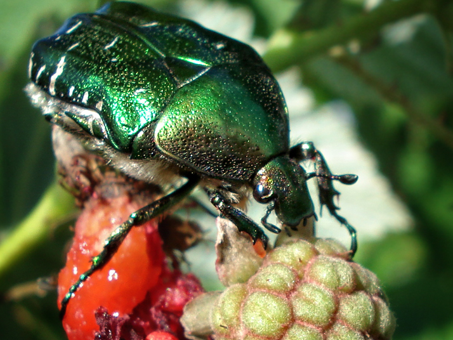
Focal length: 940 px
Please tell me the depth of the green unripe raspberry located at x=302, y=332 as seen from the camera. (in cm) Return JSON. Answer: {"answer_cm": 4.9}
